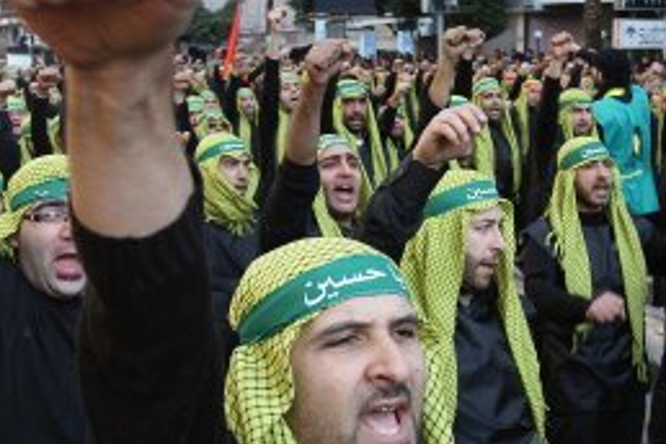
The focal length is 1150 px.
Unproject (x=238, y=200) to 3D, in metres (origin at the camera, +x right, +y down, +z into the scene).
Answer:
(-0.40, -0.09, 4.95)

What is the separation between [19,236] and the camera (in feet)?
10.0

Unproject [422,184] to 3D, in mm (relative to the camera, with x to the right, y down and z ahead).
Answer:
(243, -101, 3131)

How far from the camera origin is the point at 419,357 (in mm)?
1931

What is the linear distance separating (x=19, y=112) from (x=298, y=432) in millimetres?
10600

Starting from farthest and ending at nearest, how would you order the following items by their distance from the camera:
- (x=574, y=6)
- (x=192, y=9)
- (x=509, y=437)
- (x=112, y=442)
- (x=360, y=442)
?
(x=574, y=6)
(x=509, y=437)
(x=360, y=442)
(x=112, y=442)
(x=192, y=9)

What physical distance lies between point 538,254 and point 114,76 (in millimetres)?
4032

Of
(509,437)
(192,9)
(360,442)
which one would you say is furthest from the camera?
(509,437)

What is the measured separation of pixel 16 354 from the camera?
280cm

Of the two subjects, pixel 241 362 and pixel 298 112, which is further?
pixel 298 112

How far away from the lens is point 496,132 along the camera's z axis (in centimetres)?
1039

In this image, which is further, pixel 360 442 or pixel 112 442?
pixel 360 442

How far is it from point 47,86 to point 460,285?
6.80 metres

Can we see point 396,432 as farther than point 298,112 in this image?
No

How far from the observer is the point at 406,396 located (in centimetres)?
184

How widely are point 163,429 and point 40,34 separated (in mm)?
460

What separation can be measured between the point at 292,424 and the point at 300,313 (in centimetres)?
18

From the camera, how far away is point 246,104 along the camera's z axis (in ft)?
32.9

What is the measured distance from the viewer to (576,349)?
4756 millimetres

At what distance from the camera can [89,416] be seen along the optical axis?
1280 mm

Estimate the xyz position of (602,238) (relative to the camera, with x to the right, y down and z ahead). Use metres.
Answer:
(1.18, 0.07, 5.01)

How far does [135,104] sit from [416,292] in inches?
99.1

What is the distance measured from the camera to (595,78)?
13092 mm
